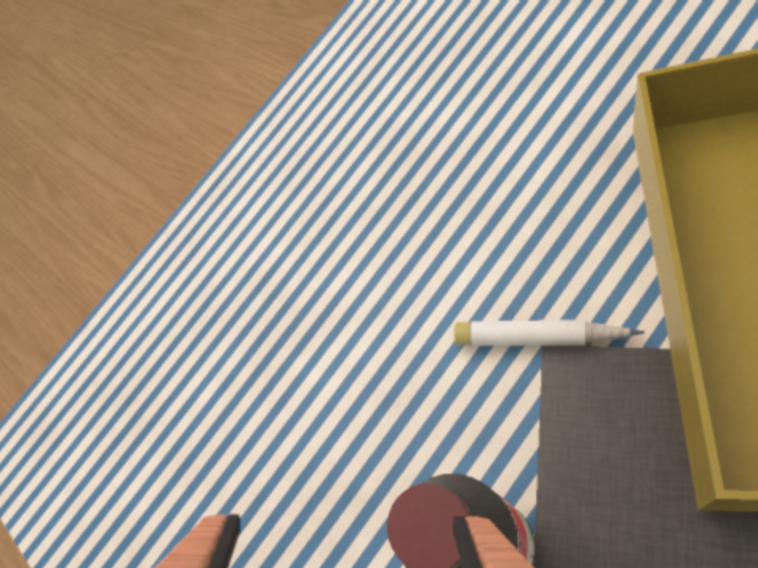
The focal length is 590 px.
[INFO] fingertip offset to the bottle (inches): 1.2 to the right, 1.9 down, 3.0 forward
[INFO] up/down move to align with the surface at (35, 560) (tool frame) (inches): 8.0 down
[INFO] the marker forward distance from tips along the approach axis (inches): 9.3
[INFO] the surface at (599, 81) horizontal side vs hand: right
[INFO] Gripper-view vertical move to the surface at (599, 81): up
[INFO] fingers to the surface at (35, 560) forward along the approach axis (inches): 11.4
